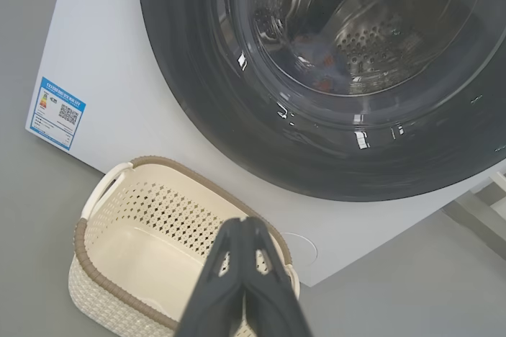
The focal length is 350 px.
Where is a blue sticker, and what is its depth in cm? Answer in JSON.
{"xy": [60, 106], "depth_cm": 52.2}
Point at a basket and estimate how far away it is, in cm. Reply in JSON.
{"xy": [155, 213], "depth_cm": 58.0}
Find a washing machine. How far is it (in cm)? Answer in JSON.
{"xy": [348, 56], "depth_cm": 44.9}
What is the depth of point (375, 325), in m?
0.767
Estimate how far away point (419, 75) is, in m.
0.438
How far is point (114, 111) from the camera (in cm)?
51.0
